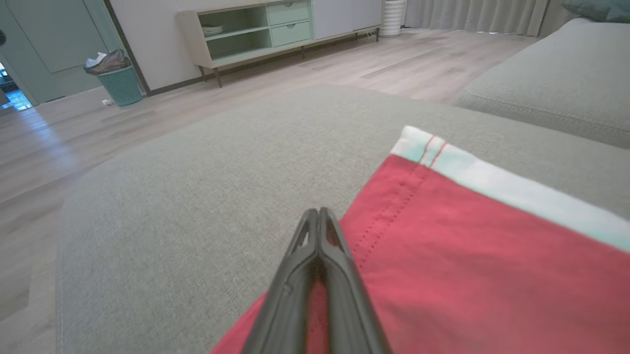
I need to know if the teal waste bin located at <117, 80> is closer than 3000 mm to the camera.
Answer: Yes.
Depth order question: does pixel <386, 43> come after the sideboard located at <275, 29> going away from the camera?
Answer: Yes.
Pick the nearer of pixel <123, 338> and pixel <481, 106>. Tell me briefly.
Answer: Comparing pixel <123, 338> and pixel <481, 106>, the smaller distance from the camera belongs to pixel <123, 338>.
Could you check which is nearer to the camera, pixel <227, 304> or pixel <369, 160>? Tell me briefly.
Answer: Of pixel <227, 304> and pixel <369, 160>, the shallower in depth is pixel <227, 304>.
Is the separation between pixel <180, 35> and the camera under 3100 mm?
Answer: Yes.
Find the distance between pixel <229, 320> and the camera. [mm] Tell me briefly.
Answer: Pixel <229, 320> is at a depth of 133 mm.
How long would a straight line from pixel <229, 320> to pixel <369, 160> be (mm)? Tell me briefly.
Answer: The estimated distance from pixel <369, 160> to pixel <229, 320> is 168 mm.
